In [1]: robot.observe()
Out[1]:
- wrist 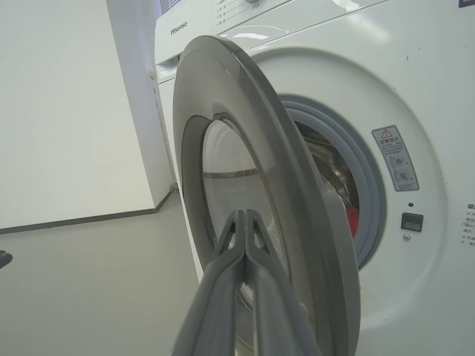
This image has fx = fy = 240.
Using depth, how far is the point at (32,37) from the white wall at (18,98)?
about 37.6 cm
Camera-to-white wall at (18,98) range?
about 142.8 cm
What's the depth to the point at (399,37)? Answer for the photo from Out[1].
about 22.8 cm
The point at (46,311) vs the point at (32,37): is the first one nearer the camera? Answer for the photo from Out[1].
yes
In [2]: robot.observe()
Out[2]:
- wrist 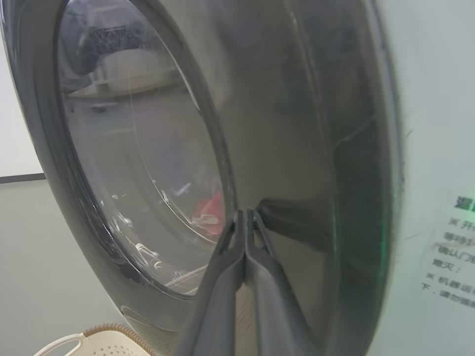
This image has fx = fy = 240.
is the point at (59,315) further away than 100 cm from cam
no
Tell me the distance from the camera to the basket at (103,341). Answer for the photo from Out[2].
about 38.2 cm
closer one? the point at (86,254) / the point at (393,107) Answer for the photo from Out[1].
the point at (393,107)
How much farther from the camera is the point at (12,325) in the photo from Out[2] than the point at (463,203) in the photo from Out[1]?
31.5 cm
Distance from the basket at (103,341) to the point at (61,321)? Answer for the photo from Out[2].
about 27.5 cm
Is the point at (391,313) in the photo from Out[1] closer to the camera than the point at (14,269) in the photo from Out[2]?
yes
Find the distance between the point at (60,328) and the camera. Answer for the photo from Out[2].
about 53.7 cm
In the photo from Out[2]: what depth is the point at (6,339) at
about 50.8 cm
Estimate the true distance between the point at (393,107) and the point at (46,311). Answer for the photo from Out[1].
about 118.3 cm
